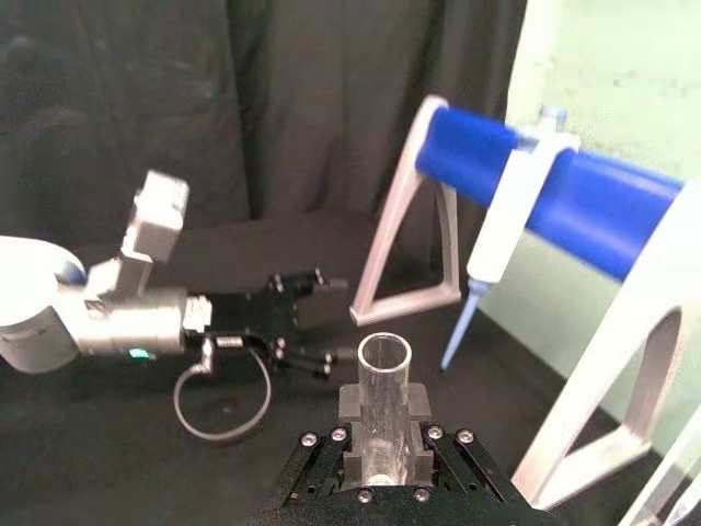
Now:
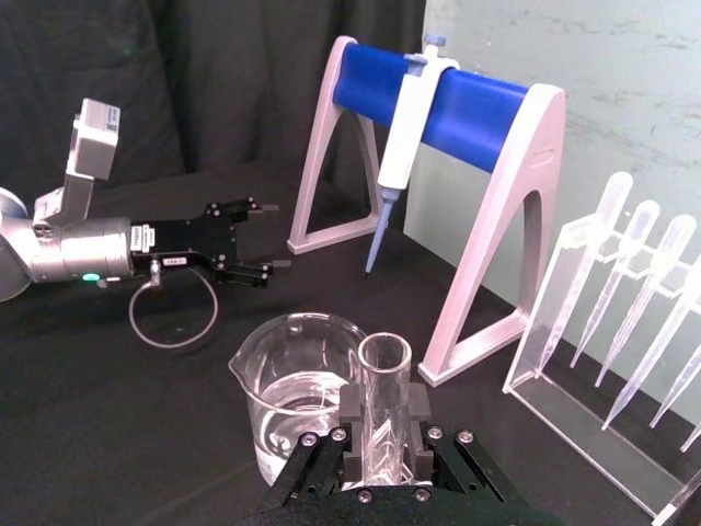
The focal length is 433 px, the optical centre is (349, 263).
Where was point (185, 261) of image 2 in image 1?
[241, 342]
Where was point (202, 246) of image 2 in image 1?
[260, 326]
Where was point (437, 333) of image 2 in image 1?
[529, 460]
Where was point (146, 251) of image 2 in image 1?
[200, 330]
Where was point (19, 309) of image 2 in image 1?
[69, 365]
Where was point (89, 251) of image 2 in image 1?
[139, 328]
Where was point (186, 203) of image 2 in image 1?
[248, 253]
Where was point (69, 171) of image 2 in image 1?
[126, 250]
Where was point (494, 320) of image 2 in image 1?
[595, 436]
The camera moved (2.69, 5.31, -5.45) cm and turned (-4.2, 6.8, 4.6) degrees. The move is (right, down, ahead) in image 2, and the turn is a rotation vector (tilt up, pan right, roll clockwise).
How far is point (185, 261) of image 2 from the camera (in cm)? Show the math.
Match in image 1: (241, 342)
Lens distortion: small
Corrected for the turn = (241, 342) rotated by (4.2, -6.8, -4.6) degrees = (192, 323)
Parallax in y = 323 - 261 = 62 px
Pixels from centre = 323 - 263 = 60 px
Depth = (focal length * move down - pixels from centre * move ahead) / parallax = (433 * 5.31 - 60 * (-5.45)) / 62 = (2299.23 - (-327)) / 62 = 2626.23 / 62 = 42.4 cm
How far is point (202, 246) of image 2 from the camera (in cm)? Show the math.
Match in image 1: (260, 326)
Lens distortion: small
Corrected for the turn = (260, 326) rotated by (4.2, -6.8, -4.6) degrees = (210, 305)
Parallax in y = 305 - 246 = 59 px
Pixels from centre = 305 - 263 = 42 px
Depth = (focal length * move down - pixels from centre * move ahead) / parallax = (433 * 5.31 - 42 * (-5.45)) / 59 = (2299.23 - (-228.9)) / 59 = 2528.13 / 59 = 42.8 cm
